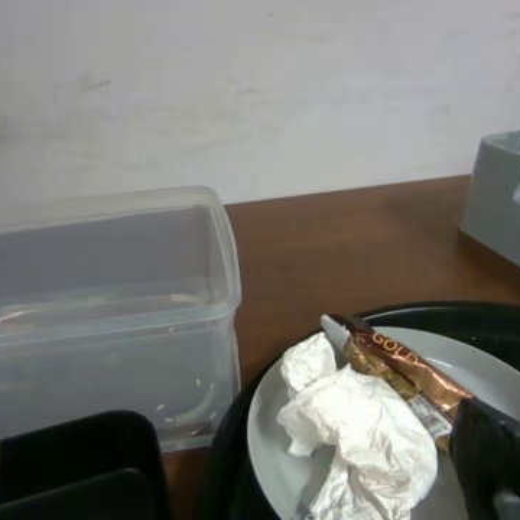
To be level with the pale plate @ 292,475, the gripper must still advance 11.8 centimetres.
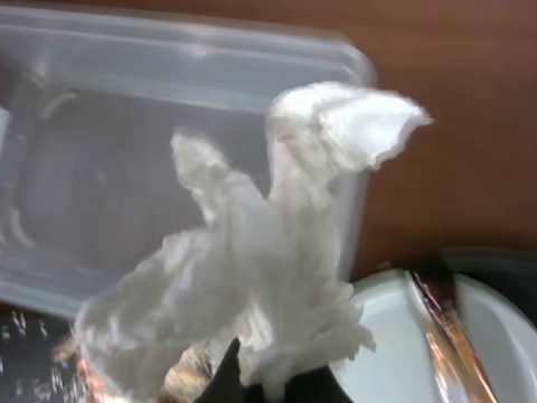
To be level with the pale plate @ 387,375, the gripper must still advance 11.8 centimetres.
